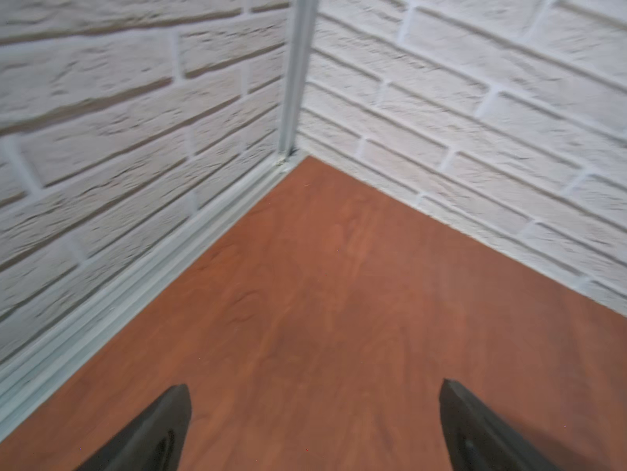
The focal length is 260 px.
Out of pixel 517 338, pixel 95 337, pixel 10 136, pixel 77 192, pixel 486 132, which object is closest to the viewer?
pixel 10 136

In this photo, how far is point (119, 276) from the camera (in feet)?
1.091

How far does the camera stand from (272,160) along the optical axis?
549mm

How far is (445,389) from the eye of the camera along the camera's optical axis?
0.089 metres

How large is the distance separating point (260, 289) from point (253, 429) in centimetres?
13.9

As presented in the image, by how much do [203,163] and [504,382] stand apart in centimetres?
48.4

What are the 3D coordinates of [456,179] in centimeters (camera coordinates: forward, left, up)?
(47.3, -25.7, 9.4)

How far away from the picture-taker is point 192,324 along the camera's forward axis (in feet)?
0.936

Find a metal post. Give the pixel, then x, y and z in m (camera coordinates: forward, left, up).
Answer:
(295, 73), at (0.473, 0.032, 0.267)

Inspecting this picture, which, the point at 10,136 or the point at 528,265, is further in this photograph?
the point at 528,265

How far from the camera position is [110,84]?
0.229 metres

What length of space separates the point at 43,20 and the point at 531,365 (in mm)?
577

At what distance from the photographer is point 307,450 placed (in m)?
0.235

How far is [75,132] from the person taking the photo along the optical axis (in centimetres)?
22.0

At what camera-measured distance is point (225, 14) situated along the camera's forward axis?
306 millimetres

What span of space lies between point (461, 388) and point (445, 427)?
0.050 ft

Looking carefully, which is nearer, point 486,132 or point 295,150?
point 486,132

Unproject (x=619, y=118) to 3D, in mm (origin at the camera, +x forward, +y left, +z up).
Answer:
(344, -400, 143)
